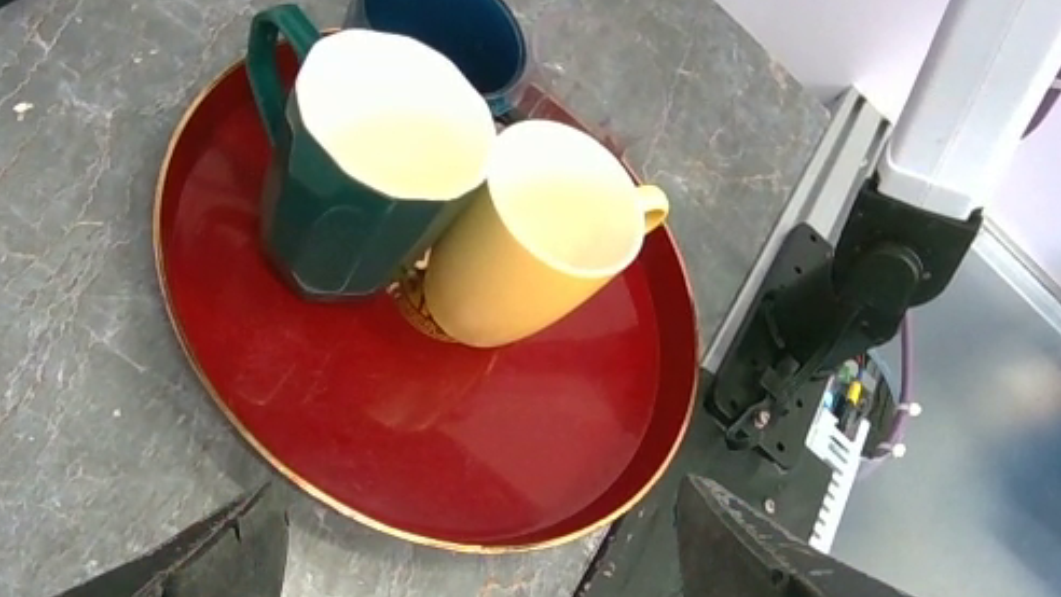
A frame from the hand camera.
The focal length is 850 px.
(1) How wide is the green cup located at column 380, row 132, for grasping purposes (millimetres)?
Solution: 90 mm
